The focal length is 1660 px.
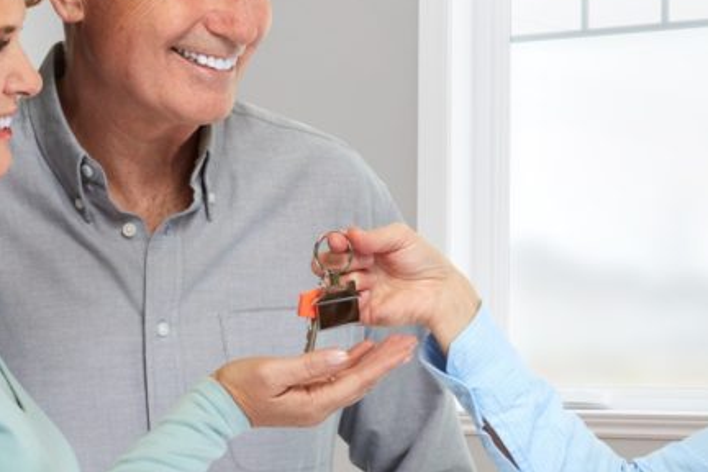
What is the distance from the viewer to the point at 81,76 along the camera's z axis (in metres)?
1.61

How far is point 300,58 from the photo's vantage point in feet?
20.6

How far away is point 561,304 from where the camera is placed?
5.82m

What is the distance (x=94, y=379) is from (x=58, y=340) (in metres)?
0.05

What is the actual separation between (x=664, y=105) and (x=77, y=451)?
14.6 ft

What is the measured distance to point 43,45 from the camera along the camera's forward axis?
20.6ft

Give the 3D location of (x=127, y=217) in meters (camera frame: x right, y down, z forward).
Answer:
(-0.21, -0.02, 1.53)

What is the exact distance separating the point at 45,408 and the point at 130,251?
0.16m

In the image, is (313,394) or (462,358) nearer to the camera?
(313,394)

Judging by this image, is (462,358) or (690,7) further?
(690,7)

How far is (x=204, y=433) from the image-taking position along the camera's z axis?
3.73 ft

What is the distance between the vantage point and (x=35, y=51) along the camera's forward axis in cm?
618

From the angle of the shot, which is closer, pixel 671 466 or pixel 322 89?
pixel 671 466

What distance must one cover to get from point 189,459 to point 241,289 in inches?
17.4

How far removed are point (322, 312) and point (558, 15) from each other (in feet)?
15.4

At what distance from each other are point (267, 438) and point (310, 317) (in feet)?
0.75

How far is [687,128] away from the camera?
5.62m

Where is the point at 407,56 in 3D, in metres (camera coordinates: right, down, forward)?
(0.19, -0.65, 6.06)

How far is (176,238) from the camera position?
1.54 m

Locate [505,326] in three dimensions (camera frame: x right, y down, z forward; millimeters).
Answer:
(541, 325, 5893)

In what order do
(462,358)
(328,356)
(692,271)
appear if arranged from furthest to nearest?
(692,271), (462,358), (328,356)

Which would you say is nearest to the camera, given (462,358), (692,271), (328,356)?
(328,356)

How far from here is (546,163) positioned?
5.88 m
